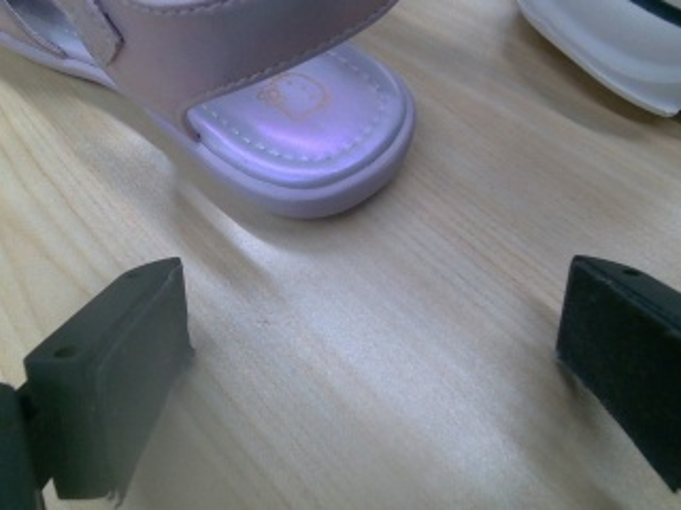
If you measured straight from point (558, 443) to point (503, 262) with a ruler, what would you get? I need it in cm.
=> 4.1 cm
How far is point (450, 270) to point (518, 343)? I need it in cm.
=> 2.2 cm
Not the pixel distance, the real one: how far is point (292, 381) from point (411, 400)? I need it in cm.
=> 2.5 cm
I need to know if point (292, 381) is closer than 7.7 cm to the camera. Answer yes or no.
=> no
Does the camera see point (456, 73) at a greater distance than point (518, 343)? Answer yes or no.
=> yes
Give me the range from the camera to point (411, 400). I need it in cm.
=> 9.7 cm
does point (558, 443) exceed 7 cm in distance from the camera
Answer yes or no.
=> yes
